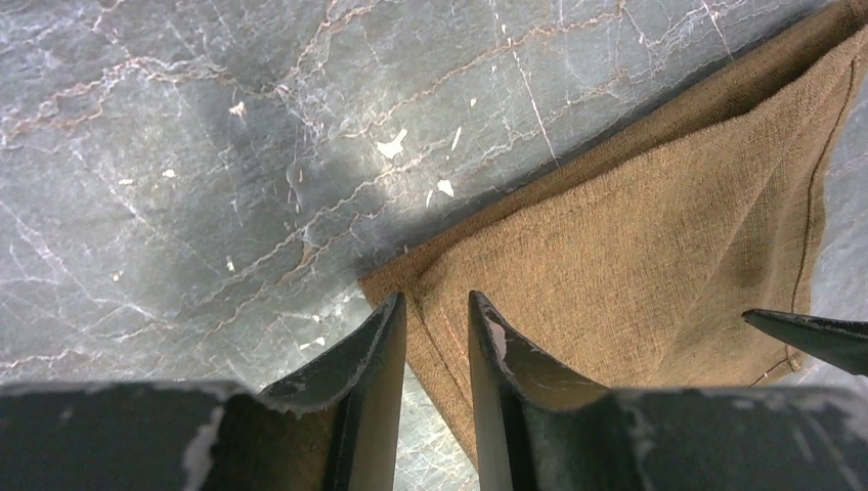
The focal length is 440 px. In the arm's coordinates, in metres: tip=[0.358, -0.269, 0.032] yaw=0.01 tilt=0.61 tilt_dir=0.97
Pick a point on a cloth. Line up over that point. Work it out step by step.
Cloth: at (658, 239)
Spot straight below the gripper: (418, 281)
Gap right in the picture ≈ 0.114 m
Gap up in the picture ≈ 0.000 m
Picture right, in the arm's axes = (cos(yaw), sin(yaw)) = (cos(0.01), sin(0.01)) = (1.000, 0.010)
Picture up, in the arm's axes = (-sin(yaw), cos(yaw)) = (-0.010, 1.000)
Move = gap right * picture right + gap up * picture up = 0.114 * (1.000, 0.010) + 0.000 * (-0.010, 1.000) = (0.114, 0.001) m
New position = tip + move = (0.358, -0.269) + (0.114, 0.001) = (0.472, -0.268) m
Length of the move = sqrt(0.114^2 + 0.001^2) = 0.114 m
Lined up before the move (within 0.02 m)? 0.114 >= 0.02, so no
